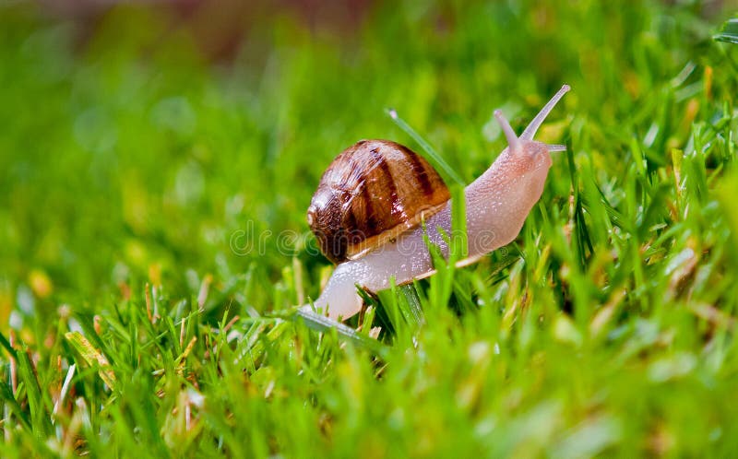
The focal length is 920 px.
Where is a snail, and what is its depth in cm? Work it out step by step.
Location: (410, 197)
Endpoints: (321, 249), (565, 147)
Size in pixels = √((565 - 321)² + (249 - 147)²) = 264 px
Real size ≈ 5.4 cm
Depth = focal length · real size / size in pixels = 920 · 5.4 / 264 = 18.8 cm
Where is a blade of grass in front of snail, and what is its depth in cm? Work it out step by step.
Location: (336, 327)
Endpoints: (290, 311), (384, 347)
Size in pixels = √((384 - 290)² + (347 - 311)²) = 101 px
Real size ≈ 1.8 cm
Depth = focal length · real size / size in pixels = 920 · 1.8 / 101 = 16.4 cm
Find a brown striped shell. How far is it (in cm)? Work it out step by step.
Location: (372, 197)
Endpoints: (313, 232), (429, 164)
Size in pixels = √((429 - 313)² + (232 - 164)²) = 134 px
Real size ≈ 2.8 cm
Depth = focal length · real size / size in pixels = 920 · 2.8 / 134 = 19.2 cm
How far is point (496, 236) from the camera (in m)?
0.182
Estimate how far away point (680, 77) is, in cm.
21.3
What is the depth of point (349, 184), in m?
0.192
